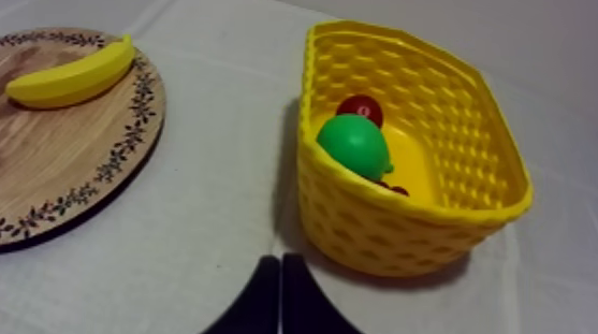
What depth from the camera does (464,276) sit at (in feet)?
1.080

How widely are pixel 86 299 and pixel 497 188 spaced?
318 millimetres

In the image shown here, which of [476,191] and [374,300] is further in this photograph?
[476,191]

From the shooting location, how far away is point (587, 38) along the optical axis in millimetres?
547

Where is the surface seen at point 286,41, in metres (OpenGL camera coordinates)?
(-0.016, 0.160, -0.515)

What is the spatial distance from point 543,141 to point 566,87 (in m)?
0.181

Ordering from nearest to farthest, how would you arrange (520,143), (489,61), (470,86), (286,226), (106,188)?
(106,188)
(286,226)
(470,86)
(520,143)
(489,61)

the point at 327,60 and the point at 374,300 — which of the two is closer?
the point at 374,300

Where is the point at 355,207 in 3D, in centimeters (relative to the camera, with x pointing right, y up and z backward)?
(3.4, -2.4, -24.6)

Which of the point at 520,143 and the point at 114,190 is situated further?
the point at 520,143

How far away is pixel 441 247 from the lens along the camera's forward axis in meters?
0.260

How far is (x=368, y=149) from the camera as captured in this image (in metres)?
0.333

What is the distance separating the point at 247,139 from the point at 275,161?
0.036 m

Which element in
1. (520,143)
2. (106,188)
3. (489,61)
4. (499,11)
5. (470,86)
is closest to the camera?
(106,188)

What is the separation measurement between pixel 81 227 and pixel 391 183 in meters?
0.269

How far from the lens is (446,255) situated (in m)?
0.273

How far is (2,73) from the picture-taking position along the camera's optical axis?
1.186ft

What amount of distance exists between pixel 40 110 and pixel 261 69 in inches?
9.56

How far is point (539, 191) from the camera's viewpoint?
439mm

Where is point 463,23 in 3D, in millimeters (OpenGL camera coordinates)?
(253, 223, -582)

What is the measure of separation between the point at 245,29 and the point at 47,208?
343 millimetres

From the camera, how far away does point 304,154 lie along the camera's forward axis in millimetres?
251

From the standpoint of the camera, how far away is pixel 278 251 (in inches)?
12.03
